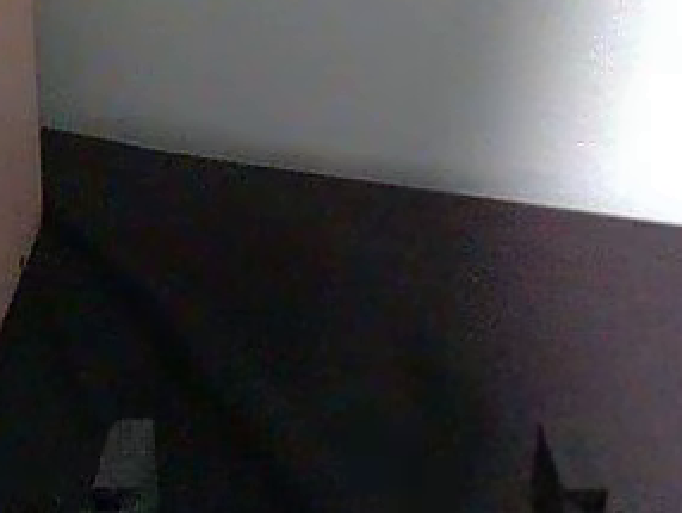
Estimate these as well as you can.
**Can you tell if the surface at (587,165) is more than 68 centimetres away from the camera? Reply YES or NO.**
NO

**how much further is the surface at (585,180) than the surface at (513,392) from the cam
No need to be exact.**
10 centimetres

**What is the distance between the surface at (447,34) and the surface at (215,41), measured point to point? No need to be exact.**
9 centimetres

